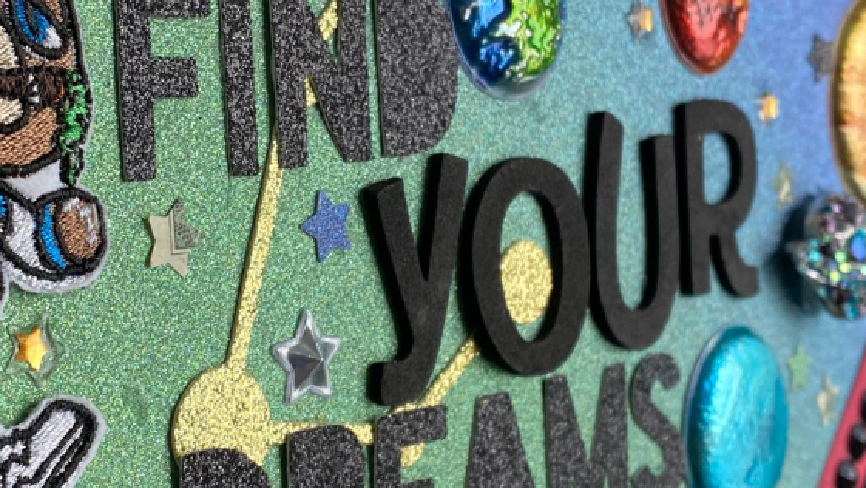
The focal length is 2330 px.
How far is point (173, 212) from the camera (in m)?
0.33
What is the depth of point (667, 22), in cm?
41.6
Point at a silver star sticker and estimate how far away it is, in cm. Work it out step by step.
Location: (307, 362)
Opposite edges: (306, 396), (307, 311)
Size in the image = √((307 − 306)² + (396 − 311)²) = 85 px
Actual size ≈ 1.3 cm
Distance = focal length × actual size ÷ size in the image = 2330 × 1.3 ÷ 85 = 35.6 cm
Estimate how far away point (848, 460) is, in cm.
46.5
